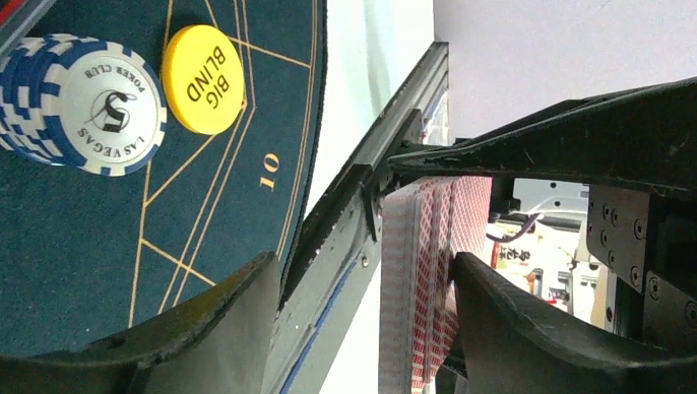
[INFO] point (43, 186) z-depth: 0.153 metres
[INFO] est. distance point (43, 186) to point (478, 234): 0.159 metres
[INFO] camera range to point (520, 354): 0.080 metres
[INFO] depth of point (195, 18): 0.207 metres
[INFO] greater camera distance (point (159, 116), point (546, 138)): Point (159, 116)
